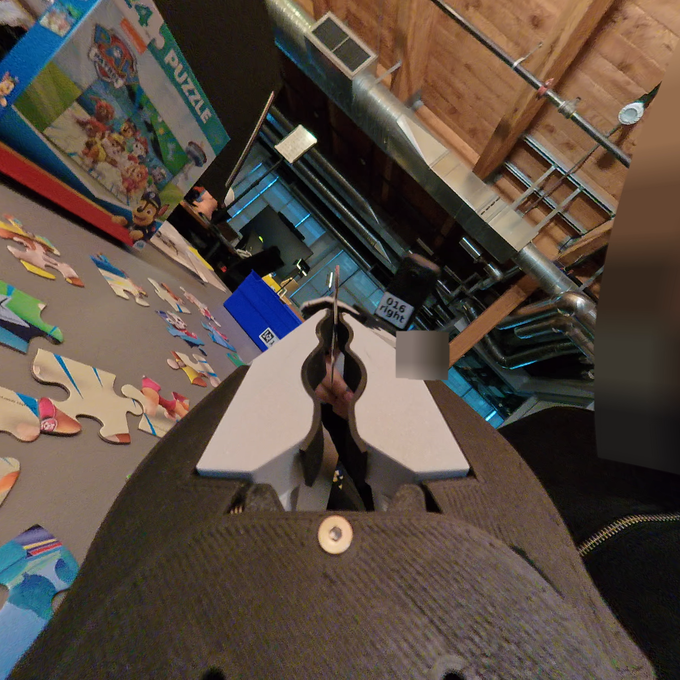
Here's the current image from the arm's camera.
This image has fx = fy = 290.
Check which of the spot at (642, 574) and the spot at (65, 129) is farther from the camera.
The spot at (65, 129)
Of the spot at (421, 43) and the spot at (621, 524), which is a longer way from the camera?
The spot at (421, 43)
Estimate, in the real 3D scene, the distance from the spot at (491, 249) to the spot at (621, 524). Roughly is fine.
3.08 meters
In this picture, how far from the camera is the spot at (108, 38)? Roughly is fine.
0.26 meters
